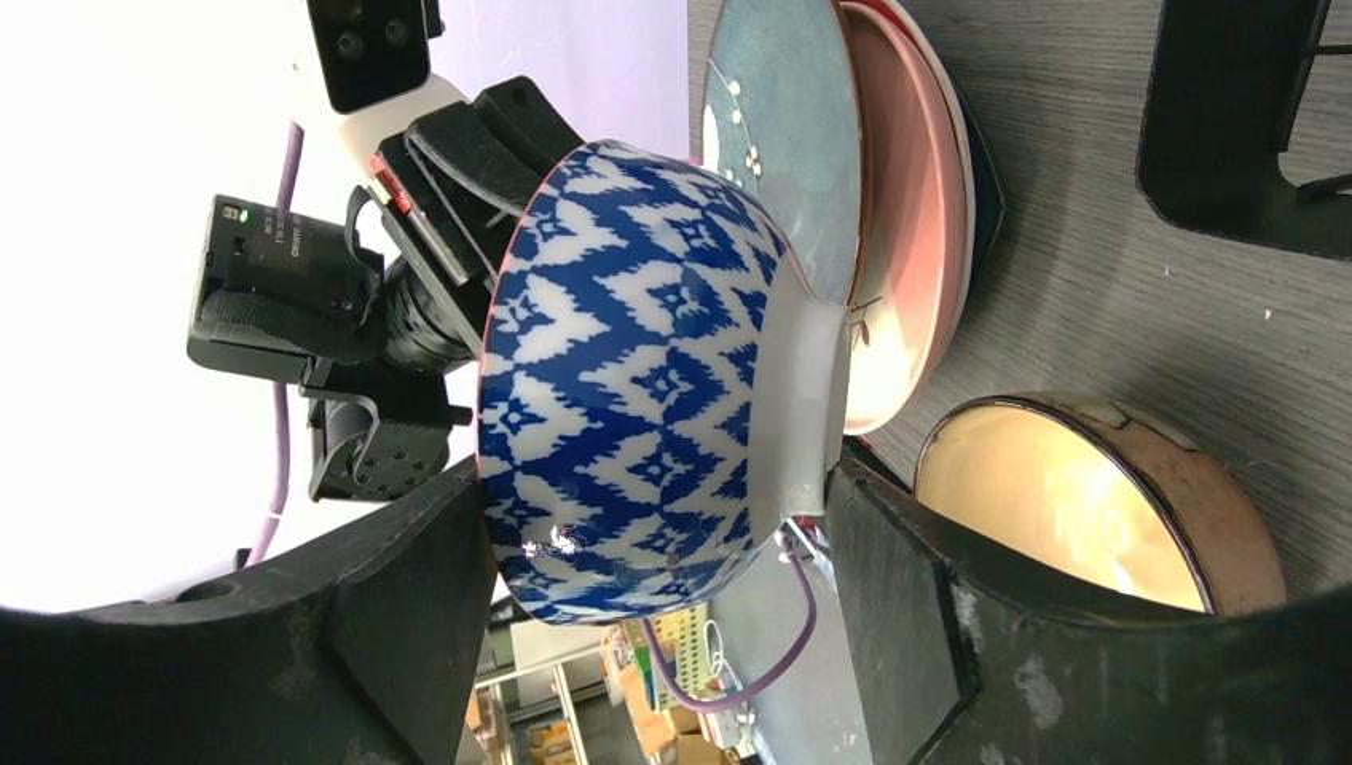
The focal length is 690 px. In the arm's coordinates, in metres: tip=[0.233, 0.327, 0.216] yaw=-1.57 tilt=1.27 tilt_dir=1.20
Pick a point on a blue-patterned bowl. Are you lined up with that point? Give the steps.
Blue-patterned bowl: at (632, 450)
Going straight down, the gripper lands at: (1305, 339)
Error right in the picture ≈ 0.020 m (as if seen from straight overhead; perspective puts the point's pixel left of the landing spot)
Error up in the picture ≈ 0.020 m (as if seen from straight overhead; perspective puts the point's pixel below the landing spot)
Picture right, in the arm's axes = (cos(yaw), sin(yaw)) = (cos(-1.57), sin(-1.57)) = (0.001, -1.000)
Picture up, in the arm's axes = (-sin(yaw), cos(yaw)) = (1.000, 0.001)
Move = error right × picture right + error up × picture up = 0.020 × (0.001, -1.000) + 0.020 × (1.000, 0.001) = (0.020, -0.020) m
New position = tip + move = (0.233, 0.327) + (0.020, -0.020) = (0.253, 0.307) m
Length of the move = √(0.020² + (-0.020)²) = 0.028 m
Lined up (within 0.02 m)? 0.028 ≥ 0.02, so no
